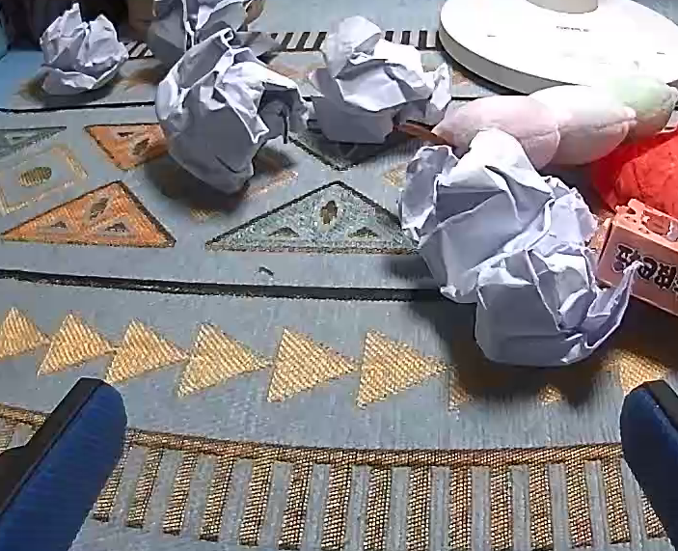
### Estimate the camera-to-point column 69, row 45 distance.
about 0.285 m

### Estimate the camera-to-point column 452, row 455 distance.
about 0.153 m

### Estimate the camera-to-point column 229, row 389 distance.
about 0.173 m

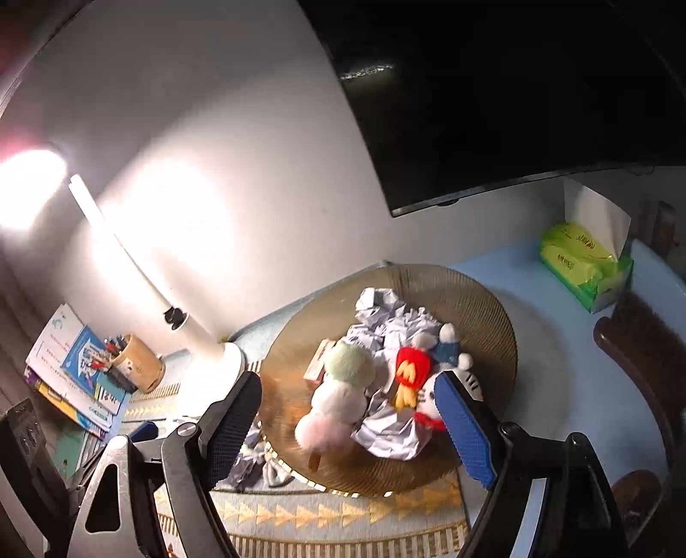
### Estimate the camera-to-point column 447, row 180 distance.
about 0.229 m

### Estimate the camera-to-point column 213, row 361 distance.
about 0.428 m

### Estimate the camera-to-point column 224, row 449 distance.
about 0.069 m

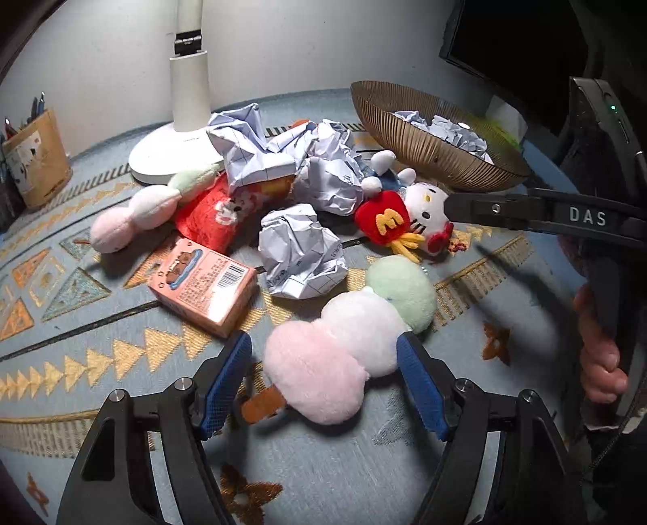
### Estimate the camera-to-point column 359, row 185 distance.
about 0.167 m

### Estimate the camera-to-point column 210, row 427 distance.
about 0.062 m

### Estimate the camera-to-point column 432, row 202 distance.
about 0.168 m

